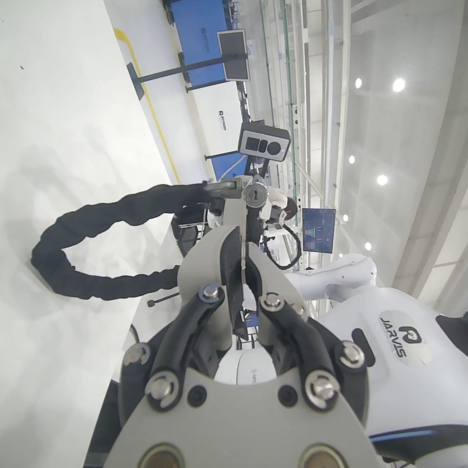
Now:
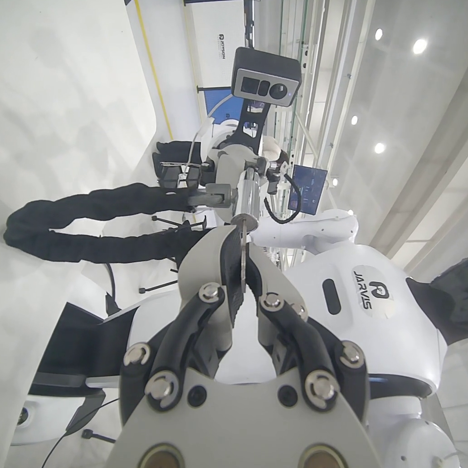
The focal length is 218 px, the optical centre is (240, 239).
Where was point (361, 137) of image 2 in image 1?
[362, 173]
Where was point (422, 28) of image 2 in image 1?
[398, 69]
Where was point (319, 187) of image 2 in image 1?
[330, 226]
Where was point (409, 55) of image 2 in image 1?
[391, 94]
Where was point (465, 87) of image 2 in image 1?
[452, 111]
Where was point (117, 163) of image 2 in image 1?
[148, 241]
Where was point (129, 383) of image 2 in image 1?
on the gripper
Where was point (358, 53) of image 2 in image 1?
[342, 103]
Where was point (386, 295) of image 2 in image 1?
[419, 340]
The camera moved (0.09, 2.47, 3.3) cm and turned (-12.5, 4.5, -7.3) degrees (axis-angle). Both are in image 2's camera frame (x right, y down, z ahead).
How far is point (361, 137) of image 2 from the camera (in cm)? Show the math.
In image 1: (362, 173)
Lens distortion: small
With the camera's turn undone = (362, 173) rotated by (12.5, -4.5, 7.3) degrees = (360, 137)
Shift in x = 360 - 361 = -1 px, too small to triangulate
Estimated depth ~ 415.9 cm
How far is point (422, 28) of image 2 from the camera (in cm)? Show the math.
In image 1: (398, 69)
Lens distortion: too large to triangulate
Estimated depth ~ 269.0 cm
